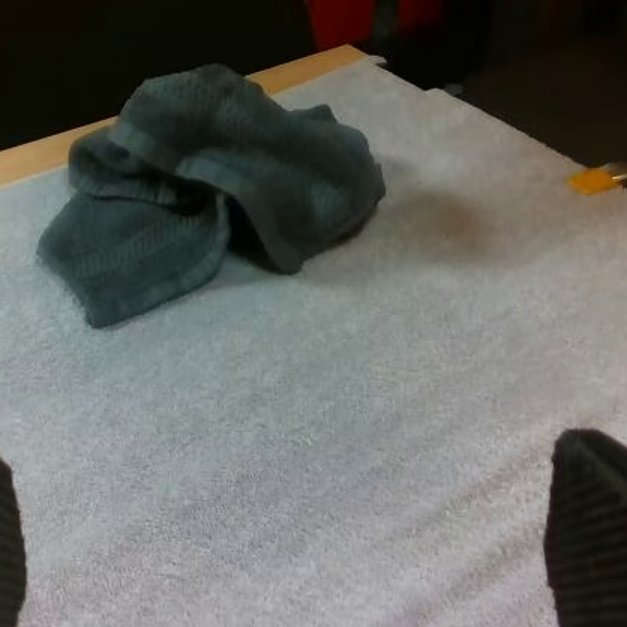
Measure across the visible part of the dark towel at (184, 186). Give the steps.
Actual size ≈ 25.1 cm
Edges: (51, 224), (361, 136)
Size in pixels = √((361 - 51)² + (224 - 136)²) = 322 px
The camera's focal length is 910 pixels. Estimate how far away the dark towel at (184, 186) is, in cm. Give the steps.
Depth = focal length × actual size / size in pixels = 910 × 25.1 / 322 = 70.9 cm
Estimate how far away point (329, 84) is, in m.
0.932
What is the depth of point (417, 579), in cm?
48.3
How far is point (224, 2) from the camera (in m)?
1.195
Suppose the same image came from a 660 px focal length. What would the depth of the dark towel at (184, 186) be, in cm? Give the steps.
Depth = focal length × actual size / size in pixels = 660 × 25.1 / 322 = 51.4 cm
